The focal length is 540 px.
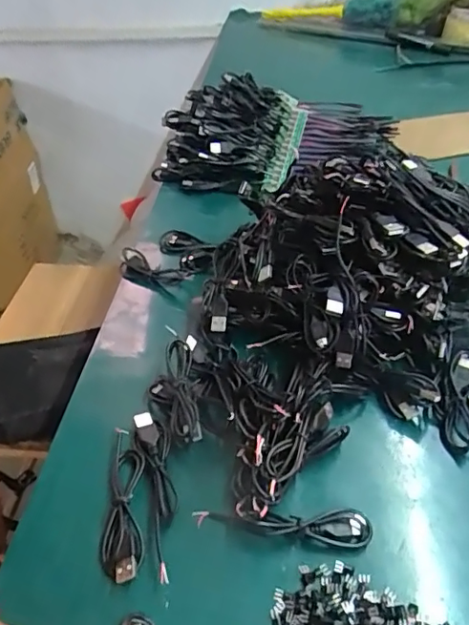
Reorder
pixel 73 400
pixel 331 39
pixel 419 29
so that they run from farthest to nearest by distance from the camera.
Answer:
pixel 331 39 → pixel 419 29 → pixel 73 400

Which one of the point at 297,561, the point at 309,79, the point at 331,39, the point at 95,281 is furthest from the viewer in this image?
the point at 309,79

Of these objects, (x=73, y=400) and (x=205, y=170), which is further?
(x=205, y=170)

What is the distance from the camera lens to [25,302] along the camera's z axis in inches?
36.64

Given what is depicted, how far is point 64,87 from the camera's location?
4.649ft

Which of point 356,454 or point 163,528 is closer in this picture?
point 163,528

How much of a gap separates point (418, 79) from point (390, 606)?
3.229 feet

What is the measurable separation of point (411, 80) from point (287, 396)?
2.902ft

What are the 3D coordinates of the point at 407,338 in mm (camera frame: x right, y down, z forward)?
(143, 21, 451)

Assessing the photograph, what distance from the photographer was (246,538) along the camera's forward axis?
1.155ft

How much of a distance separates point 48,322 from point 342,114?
0.579 meters

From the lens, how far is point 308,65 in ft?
3.923

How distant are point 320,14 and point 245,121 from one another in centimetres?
55.2

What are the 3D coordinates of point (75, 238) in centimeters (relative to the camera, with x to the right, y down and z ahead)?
(-51.5, -24.2, 175.0)

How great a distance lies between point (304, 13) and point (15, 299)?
0.815 metres

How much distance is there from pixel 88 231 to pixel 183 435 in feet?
4.757

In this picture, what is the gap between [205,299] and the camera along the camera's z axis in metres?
0.483

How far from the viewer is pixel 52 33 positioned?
1280mm

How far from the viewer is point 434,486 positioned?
14.96 inches

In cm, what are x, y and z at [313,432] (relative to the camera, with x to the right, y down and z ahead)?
(5.6, 8.6, 38.6)

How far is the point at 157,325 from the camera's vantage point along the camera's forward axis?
0.514 m

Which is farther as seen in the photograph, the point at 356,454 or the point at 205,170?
the point at 205,170

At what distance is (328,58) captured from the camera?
1.141 metres
